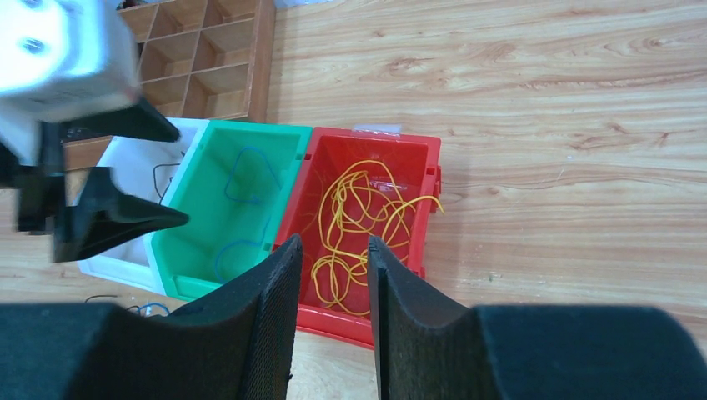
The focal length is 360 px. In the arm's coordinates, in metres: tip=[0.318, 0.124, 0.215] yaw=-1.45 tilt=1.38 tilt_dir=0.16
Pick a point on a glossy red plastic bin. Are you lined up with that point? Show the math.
Glossy red plastic bin: at (339, 147)
Where the gripper would land if lowered vertically: (394, 326)
Gap right in the image: about -0.036 m
Gap up in the image: about 0.155 m
Image right, in the arm's axes = (cos(yaw), sin(yaw)) = (cos(-1.45), sin(-1.45)) = (0.121, -0.993)
Image up, in the arm's axes = (-sin(yaw), cos(yaw)) = (0.993, 0.121)
Move = gap right * image right + gap up * image up = -0.036 * (0.121, -0.993) + 0.155 * (0.993, 0.121) = (0.150, 0.055) m
Target = tip + move = (0.318, 0.124) + (0.150, 0.055) = (0.468, 0.179) m
Distance to move = sqrt(0.150^2 + 0.055^2) = 0.160 m
Lined up (within 0.02 m)? 0.160 >= 0.02, so no
